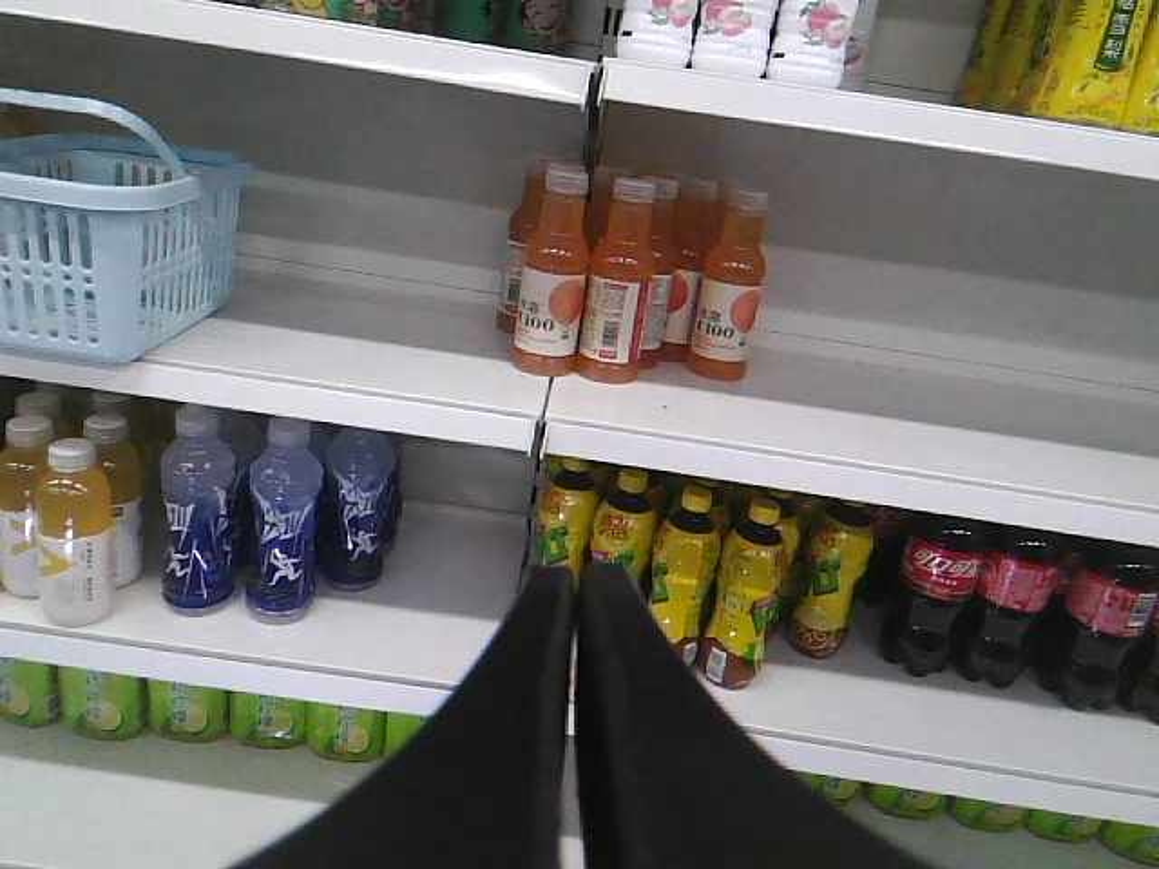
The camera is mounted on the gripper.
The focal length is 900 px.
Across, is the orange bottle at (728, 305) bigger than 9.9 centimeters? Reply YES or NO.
NO
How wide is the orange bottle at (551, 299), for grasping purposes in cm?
5.7 centimeters
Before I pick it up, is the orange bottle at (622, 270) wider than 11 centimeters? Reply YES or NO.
NO
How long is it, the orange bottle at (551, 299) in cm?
20.5 centimeters
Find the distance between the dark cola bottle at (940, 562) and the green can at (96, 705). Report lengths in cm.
98.1 centimeters
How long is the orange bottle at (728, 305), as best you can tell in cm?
19.7 centimeters
